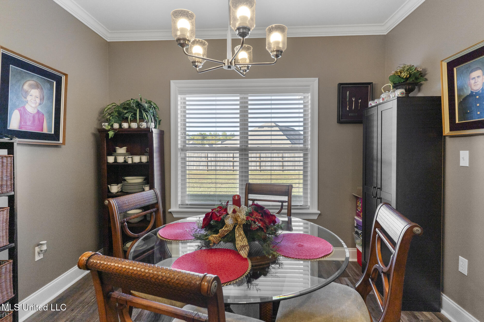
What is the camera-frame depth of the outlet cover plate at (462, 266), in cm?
170.6
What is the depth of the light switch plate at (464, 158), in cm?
169.6
